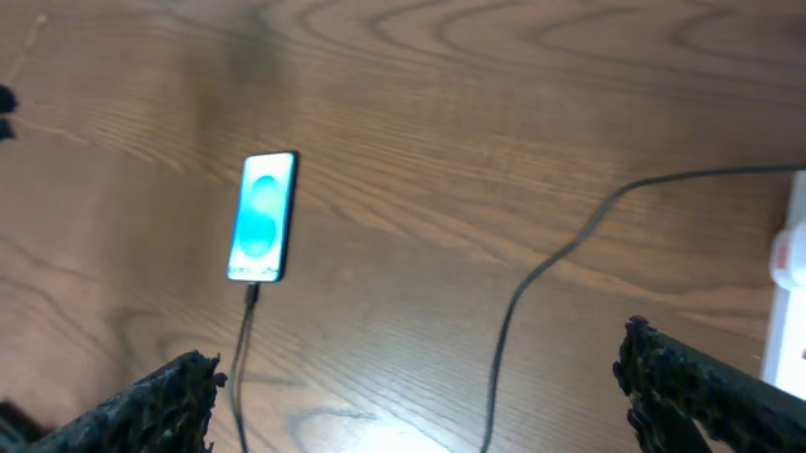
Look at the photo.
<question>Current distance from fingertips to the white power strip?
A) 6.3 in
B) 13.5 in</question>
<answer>B</answer>
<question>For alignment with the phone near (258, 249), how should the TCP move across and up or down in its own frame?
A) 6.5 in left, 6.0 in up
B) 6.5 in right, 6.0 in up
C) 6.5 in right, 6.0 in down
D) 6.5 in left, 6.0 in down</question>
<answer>D</answer>
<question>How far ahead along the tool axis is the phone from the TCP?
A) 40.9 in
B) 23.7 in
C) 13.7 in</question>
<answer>C</answer>
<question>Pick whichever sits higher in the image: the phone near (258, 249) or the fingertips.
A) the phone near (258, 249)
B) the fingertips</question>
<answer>A</answer>
